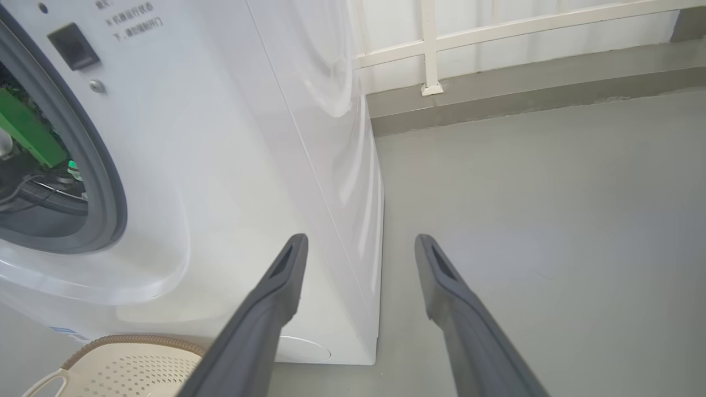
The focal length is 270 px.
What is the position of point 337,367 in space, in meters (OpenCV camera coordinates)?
(-0.023, 0.242, 0.382)

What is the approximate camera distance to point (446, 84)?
0.887 metres

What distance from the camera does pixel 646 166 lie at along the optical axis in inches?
20.19

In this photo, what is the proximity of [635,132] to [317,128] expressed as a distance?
31.06 inches

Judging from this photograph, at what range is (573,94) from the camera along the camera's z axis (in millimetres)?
719

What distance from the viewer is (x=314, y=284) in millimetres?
226

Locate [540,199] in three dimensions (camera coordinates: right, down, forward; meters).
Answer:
(0.367, 0.002, 0.522)

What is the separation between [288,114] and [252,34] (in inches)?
1.91

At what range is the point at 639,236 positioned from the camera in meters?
0.410

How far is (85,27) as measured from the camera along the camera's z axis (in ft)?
0.412

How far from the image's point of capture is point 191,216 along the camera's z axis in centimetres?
18.5

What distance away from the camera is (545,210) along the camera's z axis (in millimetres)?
499

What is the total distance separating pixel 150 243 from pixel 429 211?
0.480 metres

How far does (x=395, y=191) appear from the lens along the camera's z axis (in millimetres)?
651

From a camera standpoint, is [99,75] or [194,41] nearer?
[194,41]

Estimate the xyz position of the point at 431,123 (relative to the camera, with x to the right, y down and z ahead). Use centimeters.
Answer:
(23.5, -22.9, 81.4)

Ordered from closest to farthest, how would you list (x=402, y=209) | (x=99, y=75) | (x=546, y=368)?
(x=99, y=75), (x=546, y=368), (x=402, y=209)

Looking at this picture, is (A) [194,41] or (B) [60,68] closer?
(A) [194,41]

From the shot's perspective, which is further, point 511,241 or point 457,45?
point 457,45

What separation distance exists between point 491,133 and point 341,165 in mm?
607

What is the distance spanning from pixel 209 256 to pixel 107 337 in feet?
1.014

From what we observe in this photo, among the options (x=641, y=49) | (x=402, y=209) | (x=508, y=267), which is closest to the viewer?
(x=508, y=267)

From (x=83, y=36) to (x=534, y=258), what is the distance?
560 mm
